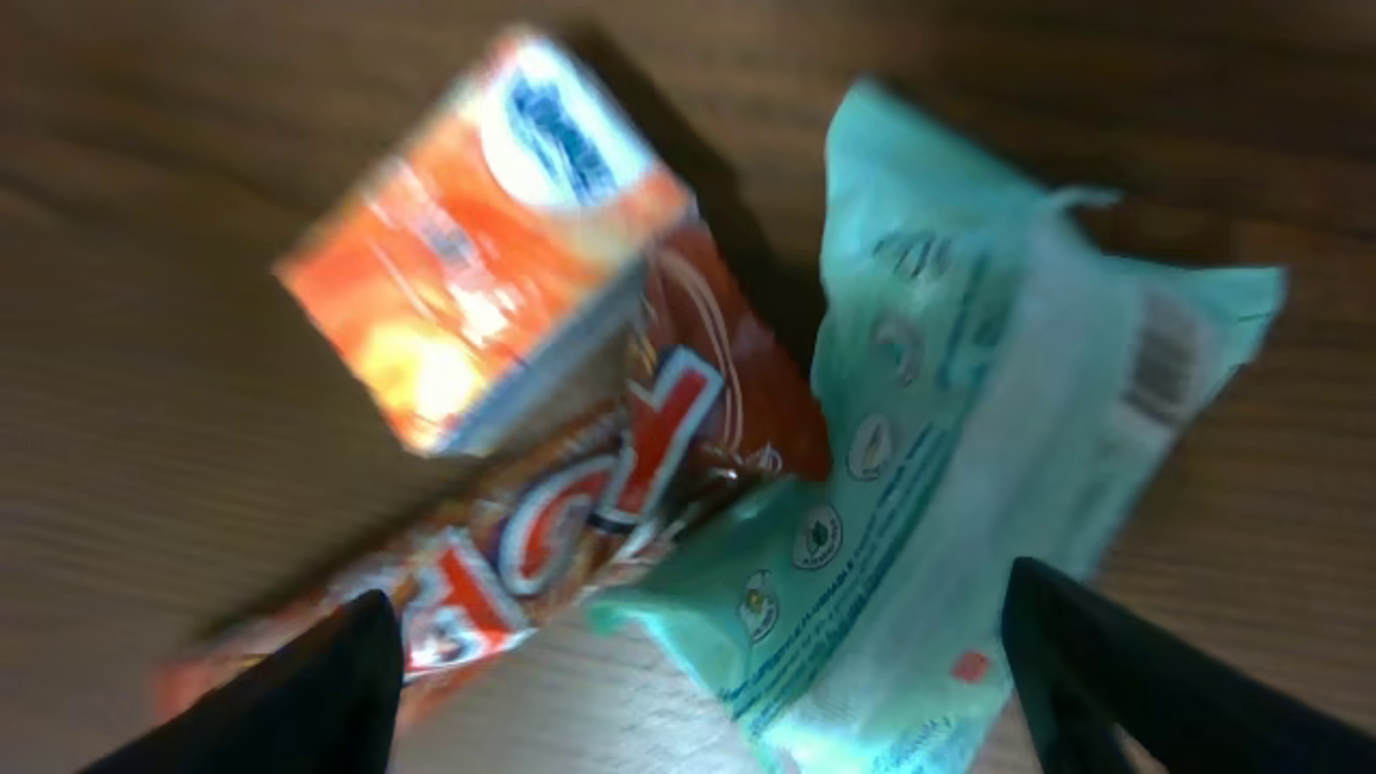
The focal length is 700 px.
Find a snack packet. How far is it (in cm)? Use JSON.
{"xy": [461, 278], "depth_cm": 13.3}
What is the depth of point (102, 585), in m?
0.178
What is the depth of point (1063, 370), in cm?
10.4
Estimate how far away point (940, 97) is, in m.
0.146
